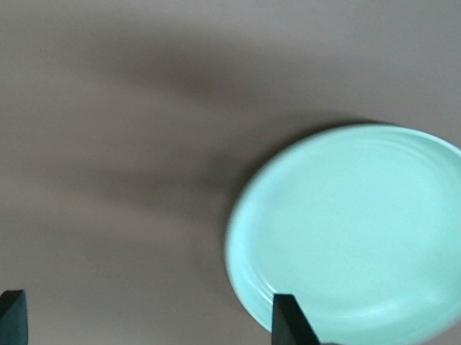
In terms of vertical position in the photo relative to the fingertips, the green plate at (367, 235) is further up.
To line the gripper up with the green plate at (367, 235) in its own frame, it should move 0.158 metres right and 0.026 metres down.
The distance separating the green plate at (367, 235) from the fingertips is 0.225 metres.
